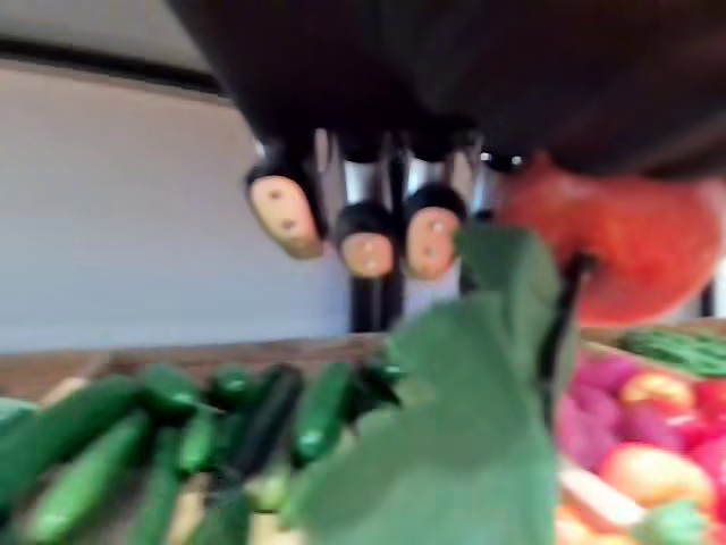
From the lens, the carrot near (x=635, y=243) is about 4 inches away.
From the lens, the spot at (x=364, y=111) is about 3 inches away.
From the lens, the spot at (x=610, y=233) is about 3 inches away.
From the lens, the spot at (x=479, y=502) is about 3 inches away.
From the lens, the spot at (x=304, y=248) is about 4 inches away.
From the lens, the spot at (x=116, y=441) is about 3 inches away.
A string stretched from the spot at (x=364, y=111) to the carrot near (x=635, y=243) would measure 3 inches.
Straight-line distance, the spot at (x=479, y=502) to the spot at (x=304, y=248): 3 inches.
